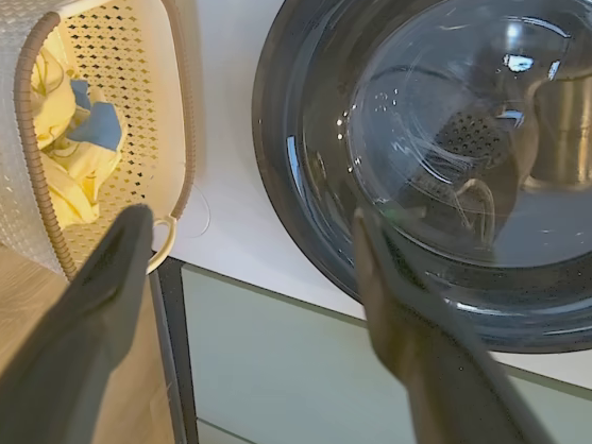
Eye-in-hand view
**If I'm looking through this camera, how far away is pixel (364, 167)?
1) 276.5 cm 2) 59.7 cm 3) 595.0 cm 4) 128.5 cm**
2) 59.7 cm

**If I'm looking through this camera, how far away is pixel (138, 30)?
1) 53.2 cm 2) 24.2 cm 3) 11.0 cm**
1) 53.2 cm

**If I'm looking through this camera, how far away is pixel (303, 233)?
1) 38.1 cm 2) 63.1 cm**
2) 63.1 cm

